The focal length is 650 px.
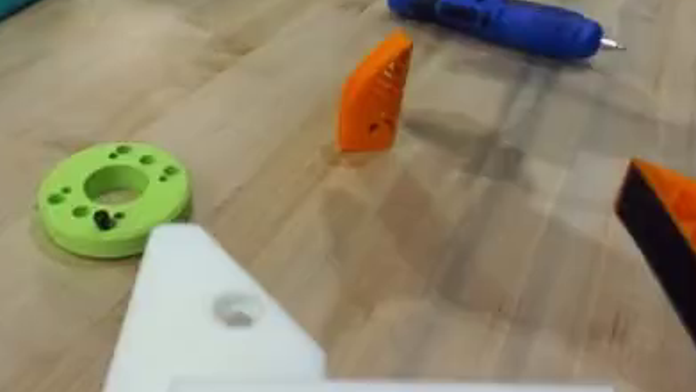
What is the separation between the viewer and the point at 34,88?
1.600 ft

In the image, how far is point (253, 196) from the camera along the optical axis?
424 millimetres

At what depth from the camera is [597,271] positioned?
0.410m

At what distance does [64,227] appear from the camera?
357 millimetres

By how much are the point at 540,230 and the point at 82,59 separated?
1.261 feet

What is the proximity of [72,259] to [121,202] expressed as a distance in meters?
0.050

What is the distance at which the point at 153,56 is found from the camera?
54.1 centimetres

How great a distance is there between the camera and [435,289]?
0.384 meters

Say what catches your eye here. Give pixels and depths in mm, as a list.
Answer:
- blue screwdriver (497, 16): 604 mm

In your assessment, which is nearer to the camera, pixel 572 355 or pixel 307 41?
pixel 572 355

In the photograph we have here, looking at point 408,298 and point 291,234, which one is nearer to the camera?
point 408,298

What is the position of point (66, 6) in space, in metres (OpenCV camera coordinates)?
(-0.266, -0.179, 0.594)

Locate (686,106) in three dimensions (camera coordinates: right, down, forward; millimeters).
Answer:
(299, -80, 582)

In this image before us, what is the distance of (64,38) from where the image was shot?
548 mm

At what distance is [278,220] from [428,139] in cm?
14.8

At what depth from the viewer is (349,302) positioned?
36.9 centimetres

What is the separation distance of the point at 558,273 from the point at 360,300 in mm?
127

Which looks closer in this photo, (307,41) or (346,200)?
(346,200)
